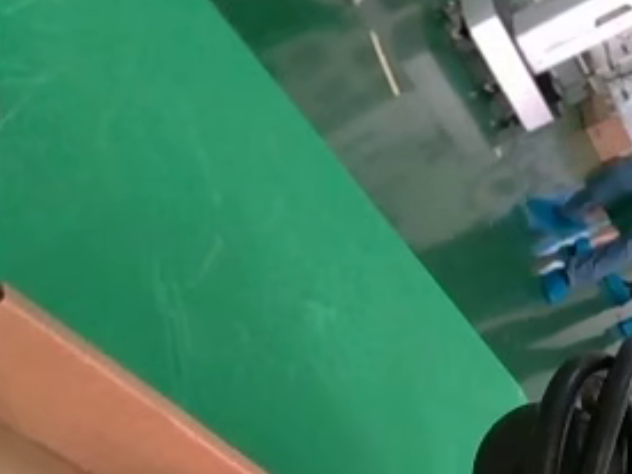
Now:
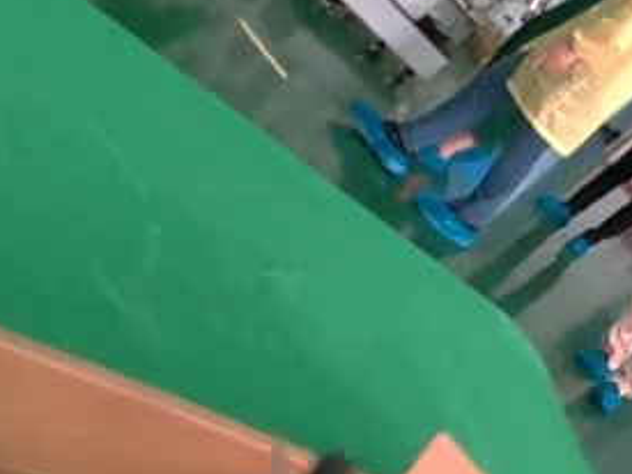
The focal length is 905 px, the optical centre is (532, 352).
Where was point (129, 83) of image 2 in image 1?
[238, 100]
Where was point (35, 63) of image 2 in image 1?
[160, 66]
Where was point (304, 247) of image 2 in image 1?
[348, 285]
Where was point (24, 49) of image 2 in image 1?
[154, 51]
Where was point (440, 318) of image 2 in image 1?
[455, 380]
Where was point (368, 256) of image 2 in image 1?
[406, 307]
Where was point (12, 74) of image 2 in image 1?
[137, 73]
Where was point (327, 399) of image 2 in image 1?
[323, 432]
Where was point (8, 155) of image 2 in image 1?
[109, 145]
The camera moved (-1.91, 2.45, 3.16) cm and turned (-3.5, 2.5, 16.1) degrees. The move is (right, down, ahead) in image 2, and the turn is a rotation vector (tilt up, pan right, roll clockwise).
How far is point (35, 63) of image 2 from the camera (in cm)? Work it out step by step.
Same point in image 1: (160, 66)
Lens distortion: too large to triangulate
Estimated depth ~ 47.1 cm
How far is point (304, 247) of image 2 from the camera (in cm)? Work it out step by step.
Same point in image 1: (348, 285)
Lens distortion: small
Without the rotation = (348, 285) rotated by (3.5, -2.5, -16.1) degrees = (287, 289)
Parallax in y = 289 - 247 = 42 px
Pixels from centre = 289 - 352 = -63 px
Depth = (focal length * move down - pixels from centre * move ahead) / parallax = (905 * 2.45 - (-63) * 3.16) / 42 = (2217.25 - (-199.08)) / 42 = 2416.33 / 42 = 57.5 cm
